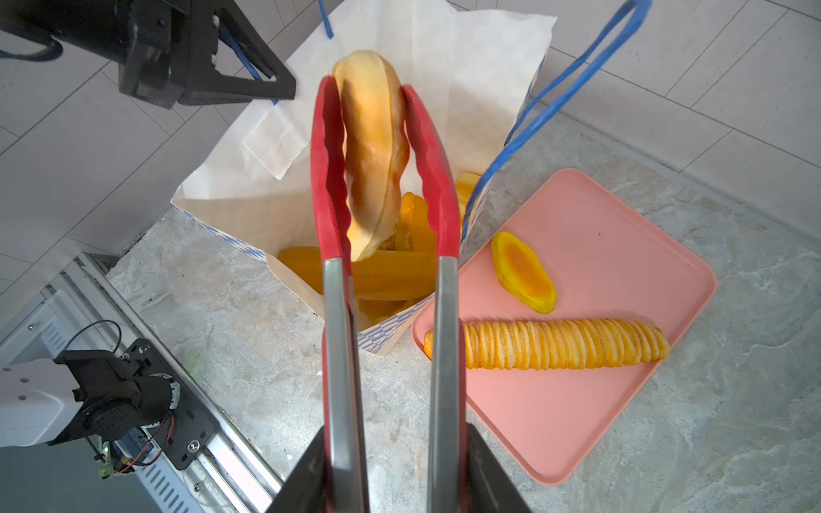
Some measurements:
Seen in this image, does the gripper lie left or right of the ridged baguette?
left
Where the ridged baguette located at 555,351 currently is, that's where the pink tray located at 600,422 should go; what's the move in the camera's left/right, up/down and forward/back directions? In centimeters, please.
left by 5.9, up by 8.7, forward by 0.1
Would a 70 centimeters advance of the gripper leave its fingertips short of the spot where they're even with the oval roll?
No
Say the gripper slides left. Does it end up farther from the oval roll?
Yes
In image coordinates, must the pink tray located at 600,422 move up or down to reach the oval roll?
up
